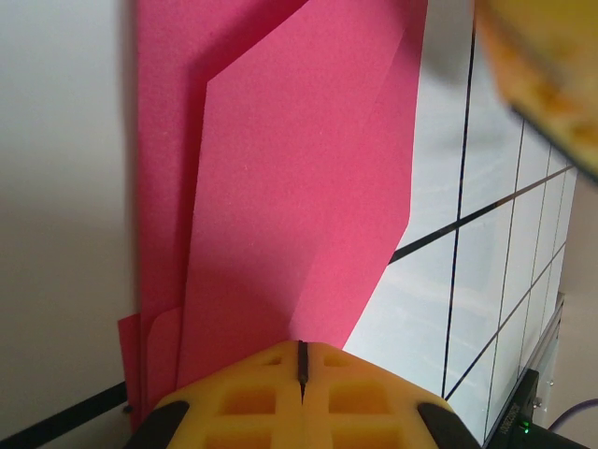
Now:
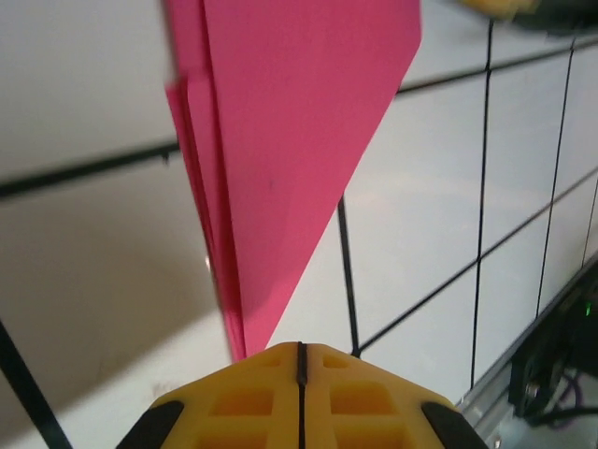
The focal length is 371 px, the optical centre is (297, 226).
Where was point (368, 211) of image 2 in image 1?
hidden
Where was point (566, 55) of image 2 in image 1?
[511, 201]
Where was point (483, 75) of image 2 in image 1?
[454, 229]
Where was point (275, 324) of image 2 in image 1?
out of view
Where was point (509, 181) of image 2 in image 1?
[468, 320]
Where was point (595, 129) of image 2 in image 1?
[528, 257]
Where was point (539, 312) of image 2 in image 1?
[487, 433]
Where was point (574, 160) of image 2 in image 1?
[514, 287]
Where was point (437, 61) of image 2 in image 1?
[419, 224]
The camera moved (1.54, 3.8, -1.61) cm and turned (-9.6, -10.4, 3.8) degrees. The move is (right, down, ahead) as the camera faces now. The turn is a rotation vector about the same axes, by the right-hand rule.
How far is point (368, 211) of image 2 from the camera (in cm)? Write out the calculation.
In image 1: hidden, so can't triangulate
Estimated depth ≈ 14.1 cm
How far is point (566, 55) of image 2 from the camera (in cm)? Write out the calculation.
In image 1: (511, 201)
Lens distortion: small
Corrected for the turn = (511, 201) rotated by (9.6, 10.4, -3.8) degrees = (617, 110)
Shift in y = 110 − 55 = 55 px
Pixels from centre = 110 − 226 = -116 px
Depth = (focal length × move down − pixels from centre × move ahead) / shift = (371 × 3.8 − (-116) × (-1.61)) / 55 = (1409.8 − 186.76) / 55 = 1223.04 / 55 = 22.2 cm
